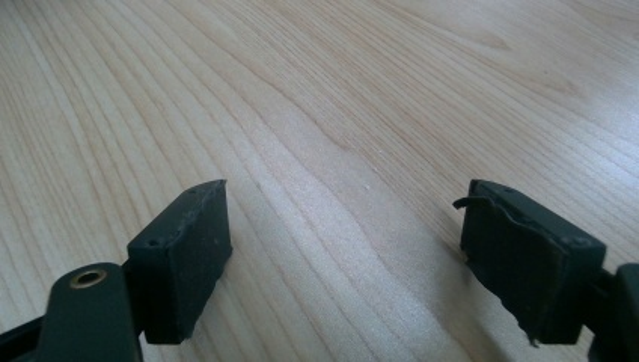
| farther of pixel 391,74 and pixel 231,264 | Pixel 391,74 |
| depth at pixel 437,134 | 12.5 centimeters |
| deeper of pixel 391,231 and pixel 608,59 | Pixel 608,59 |
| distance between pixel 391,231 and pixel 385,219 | 0.5 centimeters |
